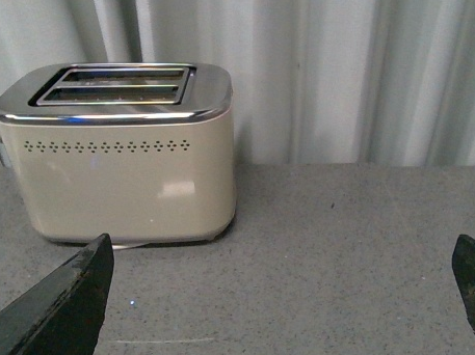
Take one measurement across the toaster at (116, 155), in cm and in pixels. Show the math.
Real size ≈ 23.6 cm
Edge pixels: (9, 155), (233, 155)
Size in pixels = 233 - 9 = 224 px
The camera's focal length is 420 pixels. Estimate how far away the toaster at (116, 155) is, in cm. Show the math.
Distance = focal length · real size / size in pixels = 420 · 23.6 / 224 = 44.2 cm
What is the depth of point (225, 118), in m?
0.43
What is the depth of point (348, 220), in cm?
54.2
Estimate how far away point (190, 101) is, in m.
0.43
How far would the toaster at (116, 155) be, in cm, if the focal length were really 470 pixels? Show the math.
Distance = focal length · real size / size in pixels = 470 · 23.6 / 224 = 49.5 cm
